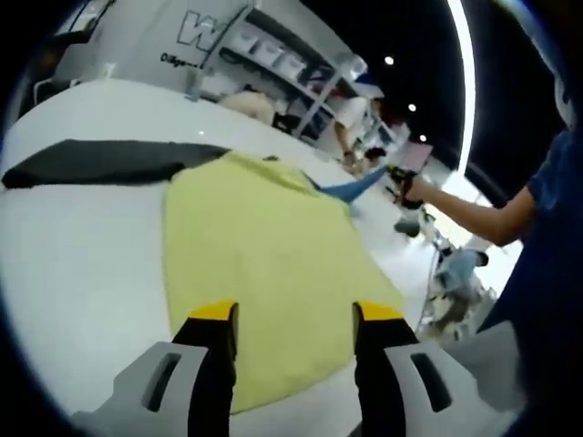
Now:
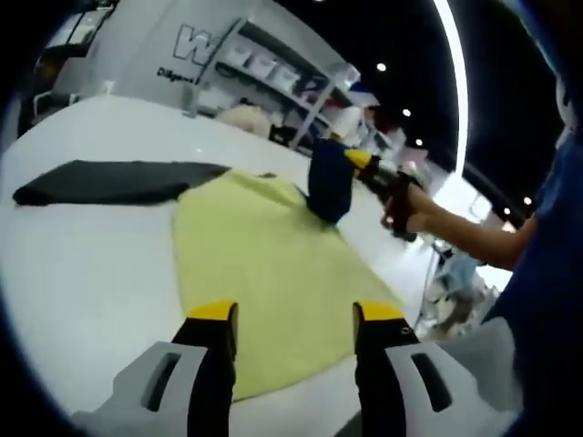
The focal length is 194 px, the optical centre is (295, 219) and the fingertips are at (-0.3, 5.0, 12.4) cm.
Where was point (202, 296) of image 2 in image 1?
[194, 289]
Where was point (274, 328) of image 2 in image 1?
[275, 329]
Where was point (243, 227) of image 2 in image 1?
[243, 211]
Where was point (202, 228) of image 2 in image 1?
[197, 211]
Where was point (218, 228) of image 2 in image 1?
[214, 211]
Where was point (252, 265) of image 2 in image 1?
[252, 255]
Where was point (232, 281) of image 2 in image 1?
[229, 273]
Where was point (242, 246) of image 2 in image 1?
[241, 232]
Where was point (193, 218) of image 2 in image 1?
[188, 199]
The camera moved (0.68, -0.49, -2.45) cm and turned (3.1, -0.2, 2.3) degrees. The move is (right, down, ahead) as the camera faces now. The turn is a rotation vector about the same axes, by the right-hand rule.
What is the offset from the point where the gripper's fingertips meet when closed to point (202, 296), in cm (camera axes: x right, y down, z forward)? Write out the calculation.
Match in image 1: (194, 289)
Lens distortion: too large to triangulate
Depth ~ 15.5 cm
Right of the camera ~ -8.7 cm
Down from the camera ~ 7.1 cm
Offset = (right, down, depth) - fingertips = (-8.7, 7.1, 15.5) - (-0.3, 5.0, 12.4) = (-8.4, 2.1, 3.1) cm
Between the fingers? no
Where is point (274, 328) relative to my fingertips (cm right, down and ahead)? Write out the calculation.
Match in image 1: (275, 329)
Lens distortion: too large to triangulate
Depth ~ 16.8 cm
Right of the camera ~ -2.1 cm
Down from the camera ~ 10.7 cm
Offset = (right, down, depth) - fingertips = (-2.1, 10.7, 16.8) - (-0.3, 5.0, 12.4) = (-1.8, 5.7, 4.4) cm
Between the fingers? no
